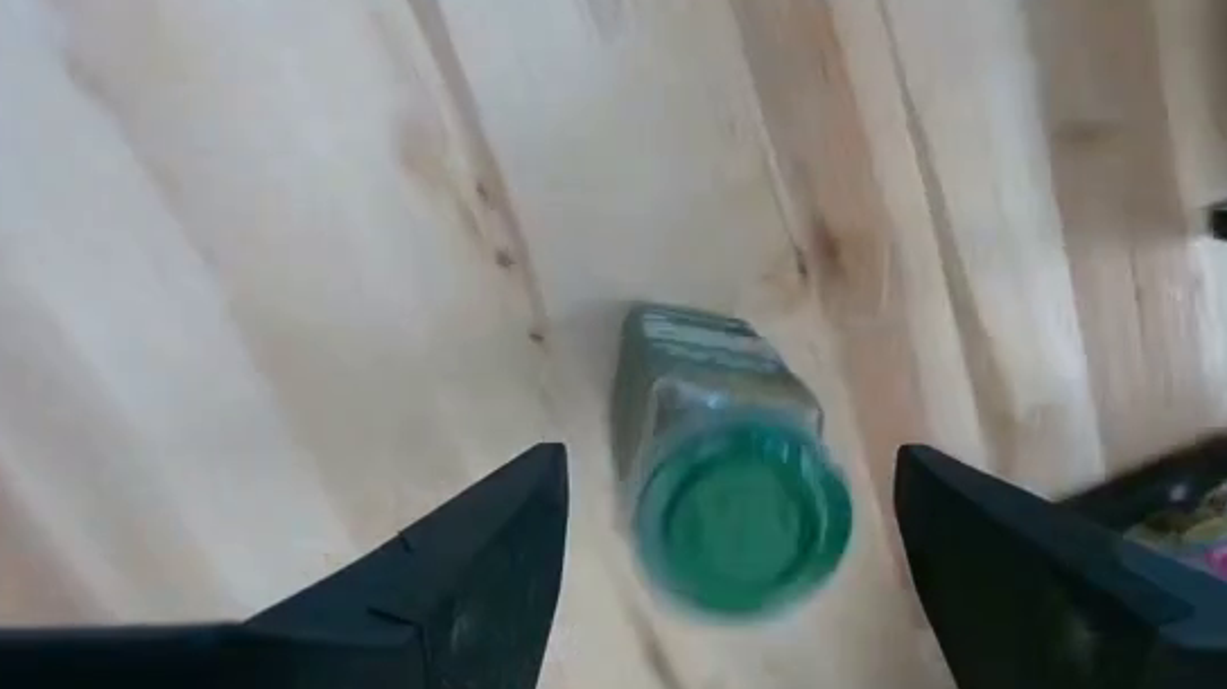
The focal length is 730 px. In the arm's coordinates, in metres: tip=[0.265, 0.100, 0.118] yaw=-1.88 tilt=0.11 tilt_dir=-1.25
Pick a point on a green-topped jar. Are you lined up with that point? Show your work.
Green-topped jar: pixel (735, 493)
Going straight down, the gripper lands at: (662, 286)
Error right in the picture ≈ 0.004 m
Error up in the picture ≈ -0.016 m
Picture right, in the arm's axes = (cos(yaw), sin(yaw)) = (cos(-1.88), sin(-1.88)) = (-0.304, -0.953)
Picture up, in the arm's axes = (-sin(yaw), cos(yaw)) = (0.953, -0.304)
Move = error right × picture right + error up × picture up = 0.004 × (-0.304, -0.953) + (-0.016) × (0.953, -0.304) = (-0.016, 0.001) m
New position = tip + move = (0.265, 0.100) + (-0.016, 0.001) = (0.249, 0.101) m
Length of the move = √((-0.016)² + 0.001²) = 0.016 m
Lined up (within 0.02 m)? 0.016 < 0.02, so yes
